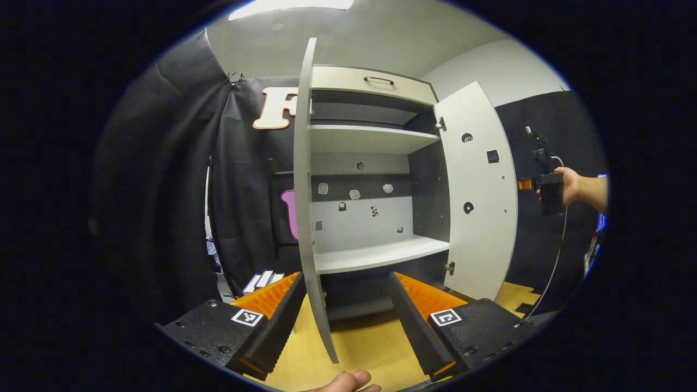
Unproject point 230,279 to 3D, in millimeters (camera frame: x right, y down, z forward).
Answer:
(-543, 424, 589)

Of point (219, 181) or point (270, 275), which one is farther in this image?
point (219, 181)

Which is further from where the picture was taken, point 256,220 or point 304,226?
point 256,220

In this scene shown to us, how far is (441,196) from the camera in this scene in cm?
57.2

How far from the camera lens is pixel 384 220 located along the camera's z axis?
2.465ft

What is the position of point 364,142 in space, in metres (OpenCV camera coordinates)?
(0.064, -0.235, 0.612)

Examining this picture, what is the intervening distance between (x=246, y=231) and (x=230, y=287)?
338 millimetres

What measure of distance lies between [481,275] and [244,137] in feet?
3.651

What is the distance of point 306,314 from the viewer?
21.93 inches

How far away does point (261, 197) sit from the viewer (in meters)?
0.699

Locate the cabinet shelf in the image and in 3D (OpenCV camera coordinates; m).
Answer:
(375, 255), at (0.093, 0.209, 0.533)

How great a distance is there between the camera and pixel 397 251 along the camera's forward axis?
54.9 centimetres

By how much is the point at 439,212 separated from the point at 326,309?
56.7 centimetres

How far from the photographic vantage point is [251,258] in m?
0.666

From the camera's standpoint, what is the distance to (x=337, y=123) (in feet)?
2.377

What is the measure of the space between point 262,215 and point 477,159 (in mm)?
838

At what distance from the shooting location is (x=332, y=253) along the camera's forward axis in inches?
22.94

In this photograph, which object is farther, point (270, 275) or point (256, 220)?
point (256, 220)
